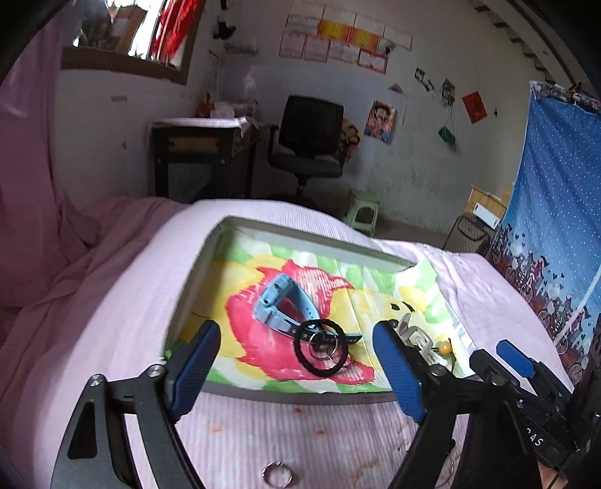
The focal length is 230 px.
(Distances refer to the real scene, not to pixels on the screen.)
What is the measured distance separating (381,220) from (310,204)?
0.792 m

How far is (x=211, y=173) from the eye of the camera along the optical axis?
172.1 cm

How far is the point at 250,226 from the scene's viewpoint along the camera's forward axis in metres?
0.342

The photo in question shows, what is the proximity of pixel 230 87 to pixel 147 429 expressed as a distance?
214.1 cm

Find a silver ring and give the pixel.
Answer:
(277, 475)

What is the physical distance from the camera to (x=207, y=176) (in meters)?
1.661

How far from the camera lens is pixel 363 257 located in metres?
0.385

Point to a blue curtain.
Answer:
[556, 226]

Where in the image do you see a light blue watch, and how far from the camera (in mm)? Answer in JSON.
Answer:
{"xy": [274, 303], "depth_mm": 207}

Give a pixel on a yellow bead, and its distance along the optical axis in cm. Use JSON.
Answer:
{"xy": [445, 348], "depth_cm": 23.3}

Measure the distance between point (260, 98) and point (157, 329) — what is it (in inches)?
78.76

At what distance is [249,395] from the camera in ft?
0.484

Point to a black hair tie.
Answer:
[321,348]

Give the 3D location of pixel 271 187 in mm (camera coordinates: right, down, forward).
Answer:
(-239, -686, 2036)

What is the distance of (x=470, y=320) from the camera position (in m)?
0.343

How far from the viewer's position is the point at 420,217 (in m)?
2.294

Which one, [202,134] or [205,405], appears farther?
[202,134]

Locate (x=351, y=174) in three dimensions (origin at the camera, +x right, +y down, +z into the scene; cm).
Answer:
(50.2, -81.9, 201.5)

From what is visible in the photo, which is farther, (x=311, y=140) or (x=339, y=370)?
(x=311, y=140)

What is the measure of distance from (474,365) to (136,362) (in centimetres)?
27.6

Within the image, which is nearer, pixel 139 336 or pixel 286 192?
pixel 139 336

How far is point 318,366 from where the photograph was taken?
194mm

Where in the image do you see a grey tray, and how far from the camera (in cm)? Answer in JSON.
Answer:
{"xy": [301, 395], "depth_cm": 14.9}
